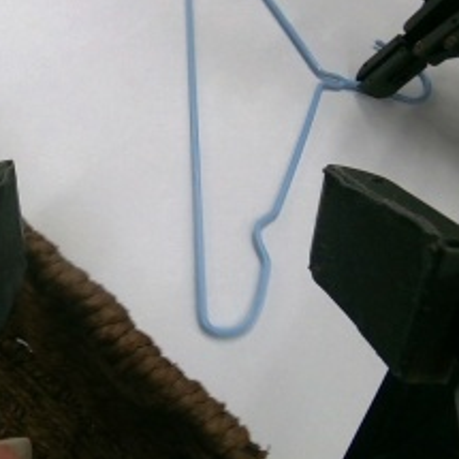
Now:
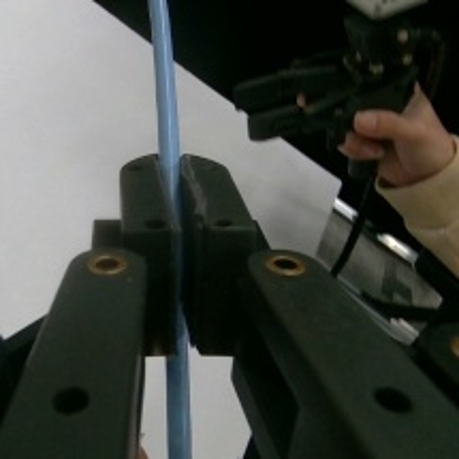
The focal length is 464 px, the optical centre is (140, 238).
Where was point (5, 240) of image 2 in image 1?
[117, 71]
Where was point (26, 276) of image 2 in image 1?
[140, 109]
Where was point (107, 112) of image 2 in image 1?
out of view
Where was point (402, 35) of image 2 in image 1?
out of view
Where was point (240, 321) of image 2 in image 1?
on the gripper
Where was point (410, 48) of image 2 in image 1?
out of view
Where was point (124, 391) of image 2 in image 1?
on the gripper
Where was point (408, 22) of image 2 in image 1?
out of view
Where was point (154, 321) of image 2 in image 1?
on the gripper
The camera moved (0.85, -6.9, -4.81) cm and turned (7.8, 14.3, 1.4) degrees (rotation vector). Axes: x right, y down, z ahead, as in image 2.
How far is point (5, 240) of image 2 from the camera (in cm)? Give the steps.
Same point in image 1: (117, 71)
Lens distortion: small
With the camera's turn undone = (117, 71) rotated by (-7.8, -14.3, -1.4) degrees = (-3, 136)
Shift in y = 136 - 240 = -104 px
Pixels from centre = 136 - 238 = -102 px
Depth = (focal length * move down - pixels from centre * move ahead) / shift = (464 * (-6.9) - (-102) * (-4.81)) / (-104) = (-3201.6 - 490.62) / (-104) = -3692.22 / (-104) = 35.5 cm
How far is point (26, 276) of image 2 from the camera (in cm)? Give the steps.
Same point in image 1: (140, 109)
Lens distortion: small
With the camera's turn undone = (140, 109) rotated by (-7.8, -14.3, -1.4) degrees = (21, 174)
Shift in y = 174 - 276 = -102 px
Pixels from centre = 174 - 238 = -64 px
Depth = (focal length * move down - pixels from centre * move ahead) / shift = (464 * (-6.9) - (-64) * (-4.81)) / (-102) = (-3201.6 - 307.84) / (-102) = -3509.44 / (-102) = 34.4 cm
